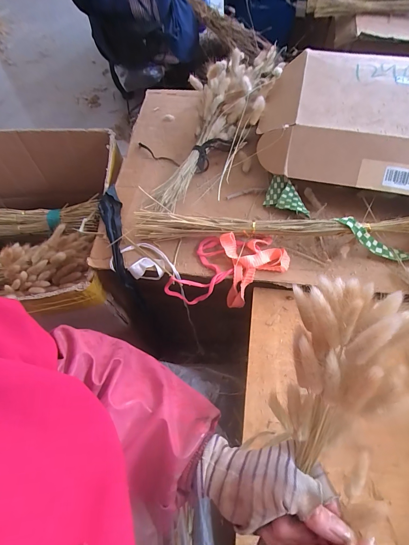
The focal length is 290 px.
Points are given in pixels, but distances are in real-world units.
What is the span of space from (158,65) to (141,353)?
130.9 cm

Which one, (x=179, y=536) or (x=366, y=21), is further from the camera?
(x=366, y=21)

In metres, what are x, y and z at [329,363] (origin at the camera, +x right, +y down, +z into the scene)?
(0.097, 0.071, 0.225)

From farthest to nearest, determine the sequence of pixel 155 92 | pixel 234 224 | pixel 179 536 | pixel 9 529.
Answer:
pixel 155 92
pixel 234 224
pixel 179 536
pixel 9 529

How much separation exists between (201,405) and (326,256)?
279mm

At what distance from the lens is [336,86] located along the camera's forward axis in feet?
1.606

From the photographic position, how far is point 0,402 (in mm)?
186

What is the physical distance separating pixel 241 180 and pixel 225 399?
38.0cm

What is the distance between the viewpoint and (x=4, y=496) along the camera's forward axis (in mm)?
173

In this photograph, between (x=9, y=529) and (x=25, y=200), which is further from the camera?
(x=25, y=200)

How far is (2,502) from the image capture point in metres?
0.171

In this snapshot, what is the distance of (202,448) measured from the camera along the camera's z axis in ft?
0.884

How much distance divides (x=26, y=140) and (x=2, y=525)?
788mm

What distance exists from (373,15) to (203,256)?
0.836 m

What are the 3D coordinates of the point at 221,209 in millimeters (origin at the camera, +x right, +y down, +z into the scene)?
(30, -112, 513)

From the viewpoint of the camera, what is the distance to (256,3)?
1021mm

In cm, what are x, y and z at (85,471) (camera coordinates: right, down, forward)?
(-8.6, 14.4, 20.9)

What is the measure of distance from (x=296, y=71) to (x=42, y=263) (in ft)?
1.932

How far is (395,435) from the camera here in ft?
1.138

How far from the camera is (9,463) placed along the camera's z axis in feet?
0.594

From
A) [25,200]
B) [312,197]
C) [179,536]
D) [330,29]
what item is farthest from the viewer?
[330,29]

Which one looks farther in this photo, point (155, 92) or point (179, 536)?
point (155, 92)

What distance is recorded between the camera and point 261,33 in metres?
1.090
